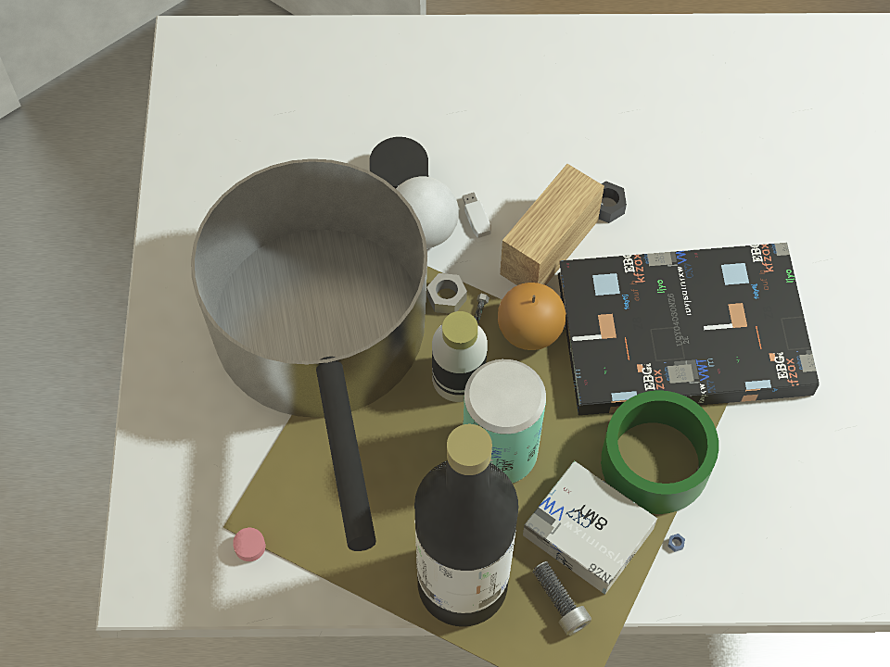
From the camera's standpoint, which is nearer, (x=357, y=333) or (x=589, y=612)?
(x=589, y=612)

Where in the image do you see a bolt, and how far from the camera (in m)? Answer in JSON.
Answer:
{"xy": [480, 306], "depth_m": 1.368}

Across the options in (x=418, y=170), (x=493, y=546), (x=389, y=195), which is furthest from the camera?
(x=418, y=170)

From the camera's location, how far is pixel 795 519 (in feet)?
4.222

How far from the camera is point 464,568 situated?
1.102 meters

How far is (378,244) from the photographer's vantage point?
1399 millimetres

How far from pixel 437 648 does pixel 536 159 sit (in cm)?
83.5

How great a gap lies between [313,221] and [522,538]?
1.172 feet

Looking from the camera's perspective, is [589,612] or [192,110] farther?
[192,110]

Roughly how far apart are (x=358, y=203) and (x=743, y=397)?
1.268 feet

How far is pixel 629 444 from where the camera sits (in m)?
1.315

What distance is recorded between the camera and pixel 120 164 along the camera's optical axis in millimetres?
2378

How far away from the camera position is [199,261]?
1.286m

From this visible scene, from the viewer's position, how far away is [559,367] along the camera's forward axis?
4.425 feet

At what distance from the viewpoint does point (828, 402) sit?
133.7cm

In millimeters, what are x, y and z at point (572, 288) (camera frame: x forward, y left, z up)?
(1358, -116, 41)

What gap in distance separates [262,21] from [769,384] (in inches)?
24.84

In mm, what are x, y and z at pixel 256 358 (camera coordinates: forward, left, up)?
(1232, 155, -20)
